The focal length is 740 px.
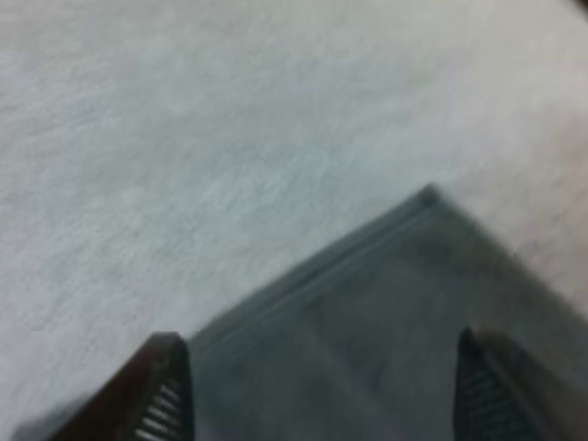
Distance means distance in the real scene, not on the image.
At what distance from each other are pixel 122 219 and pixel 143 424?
216 millimetres

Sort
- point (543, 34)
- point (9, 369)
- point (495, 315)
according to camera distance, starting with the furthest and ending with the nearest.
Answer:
1. point (543, 34)
2. point (495, 315)
3. point (9, 369)

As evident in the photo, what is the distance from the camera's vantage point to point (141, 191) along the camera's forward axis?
1.013ft

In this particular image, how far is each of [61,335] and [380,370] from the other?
125mm

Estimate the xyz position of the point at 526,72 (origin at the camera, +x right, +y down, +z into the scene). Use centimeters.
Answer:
(15.3, -9.7, 49.1)

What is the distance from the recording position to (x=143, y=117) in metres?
0.333

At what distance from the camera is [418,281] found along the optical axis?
341 mm

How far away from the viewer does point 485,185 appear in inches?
15.85

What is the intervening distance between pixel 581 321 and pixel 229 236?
0.596 ft

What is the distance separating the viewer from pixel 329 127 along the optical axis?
379mm

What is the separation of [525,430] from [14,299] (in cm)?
21.3

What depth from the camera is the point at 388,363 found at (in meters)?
0.307

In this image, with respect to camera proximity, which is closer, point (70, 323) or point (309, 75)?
point (70, 323)

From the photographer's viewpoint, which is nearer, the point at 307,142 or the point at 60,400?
the point at 60,400

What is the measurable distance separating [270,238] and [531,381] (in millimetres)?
232

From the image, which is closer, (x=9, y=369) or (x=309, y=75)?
(x=9, y=369)

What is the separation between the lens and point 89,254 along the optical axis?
28.2 centimetres

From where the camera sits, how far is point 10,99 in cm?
30.8

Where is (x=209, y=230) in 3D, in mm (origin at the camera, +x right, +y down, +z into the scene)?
(-35, 4, 311)

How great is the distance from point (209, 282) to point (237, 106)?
0.104 m

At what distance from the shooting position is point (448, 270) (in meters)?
0.353

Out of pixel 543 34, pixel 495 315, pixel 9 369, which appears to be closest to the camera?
pixel 9 369

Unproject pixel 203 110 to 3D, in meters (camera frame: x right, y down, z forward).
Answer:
(-0.043, -0.052, 0.350)
